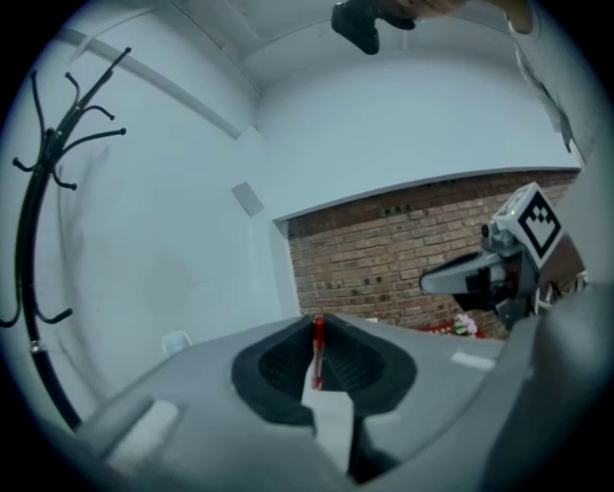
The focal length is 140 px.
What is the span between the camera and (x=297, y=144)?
838 mm

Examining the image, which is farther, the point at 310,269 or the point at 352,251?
the point at 310,269

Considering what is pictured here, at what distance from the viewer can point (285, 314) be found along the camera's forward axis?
809 mm

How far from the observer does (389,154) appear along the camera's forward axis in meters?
0.65

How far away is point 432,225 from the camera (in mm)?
681

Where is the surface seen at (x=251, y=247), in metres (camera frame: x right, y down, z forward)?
(-0.365, 0.004, 0.858)

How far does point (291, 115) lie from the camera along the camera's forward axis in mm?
867

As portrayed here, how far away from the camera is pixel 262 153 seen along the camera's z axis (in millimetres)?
881

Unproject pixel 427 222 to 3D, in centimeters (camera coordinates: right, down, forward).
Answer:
(66.5, -13.9, 69.2)

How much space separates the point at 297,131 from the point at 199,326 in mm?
1236

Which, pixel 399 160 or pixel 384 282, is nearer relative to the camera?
pixel 399 160

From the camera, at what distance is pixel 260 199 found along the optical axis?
2.711ft

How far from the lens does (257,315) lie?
0.77 metres

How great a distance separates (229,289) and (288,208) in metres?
0.56

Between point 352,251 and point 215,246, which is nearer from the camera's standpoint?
point 215,246

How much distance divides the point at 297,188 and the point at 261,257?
462 millimetres

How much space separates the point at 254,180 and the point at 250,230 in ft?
1.01
